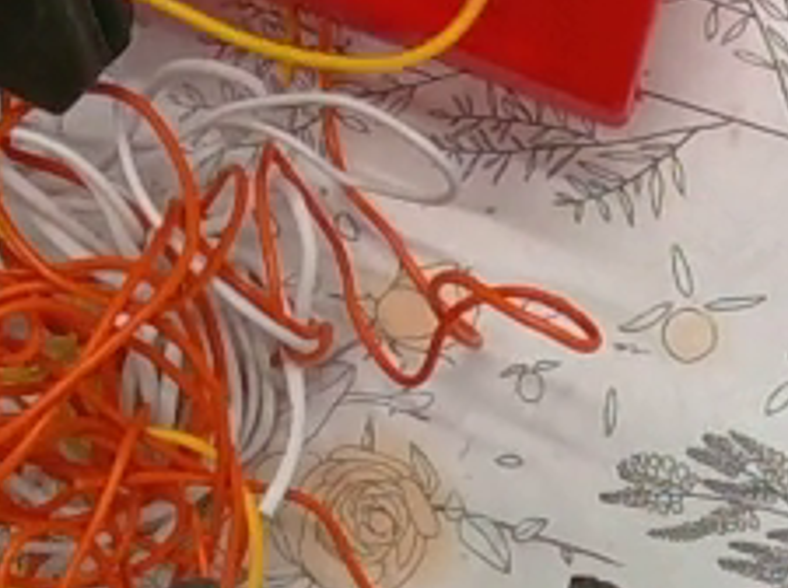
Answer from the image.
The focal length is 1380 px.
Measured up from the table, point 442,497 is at 0.0 inches.
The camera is 9.1 inches above the table.
